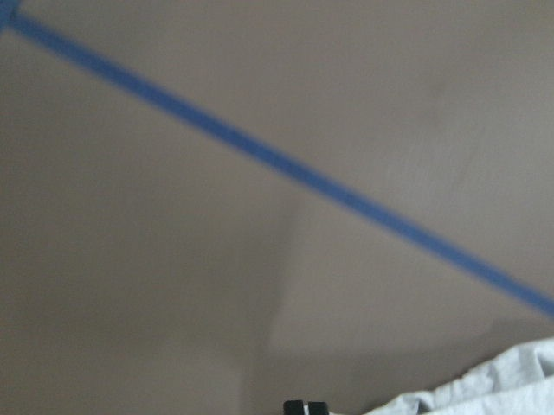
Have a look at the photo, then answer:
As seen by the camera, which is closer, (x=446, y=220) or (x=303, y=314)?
(x=303, y=314)

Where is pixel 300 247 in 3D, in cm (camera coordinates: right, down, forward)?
(1.2, 1.9, 20.4)

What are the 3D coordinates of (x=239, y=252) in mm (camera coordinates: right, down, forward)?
(-19, 21, 196)

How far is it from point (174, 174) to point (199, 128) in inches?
1.04

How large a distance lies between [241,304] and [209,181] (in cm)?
6.2

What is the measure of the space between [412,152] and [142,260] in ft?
0.502

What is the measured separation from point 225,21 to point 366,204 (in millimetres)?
122

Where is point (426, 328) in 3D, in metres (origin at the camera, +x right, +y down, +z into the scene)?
(0.078, 0.062, 0.212)

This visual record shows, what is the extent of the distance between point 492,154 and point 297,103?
0.120 meters

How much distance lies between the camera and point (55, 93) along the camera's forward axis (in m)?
0.189

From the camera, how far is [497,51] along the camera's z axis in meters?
0.245

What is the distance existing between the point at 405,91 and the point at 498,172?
0.238 ft

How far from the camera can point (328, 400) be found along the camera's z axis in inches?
7.69

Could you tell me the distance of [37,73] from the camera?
188 millimetres

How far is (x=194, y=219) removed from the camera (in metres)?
0.194

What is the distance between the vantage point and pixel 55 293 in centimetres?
17.8

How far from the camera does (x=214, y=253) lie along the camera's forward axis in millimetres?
194

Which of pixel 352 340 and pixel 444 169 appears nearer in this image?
pixel 352 340

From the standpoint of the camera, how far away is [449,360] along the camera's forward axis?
0.211 meters

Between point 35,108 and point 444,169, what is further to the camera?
point 444,169

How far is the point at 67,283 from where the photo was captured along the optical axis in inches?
7.08
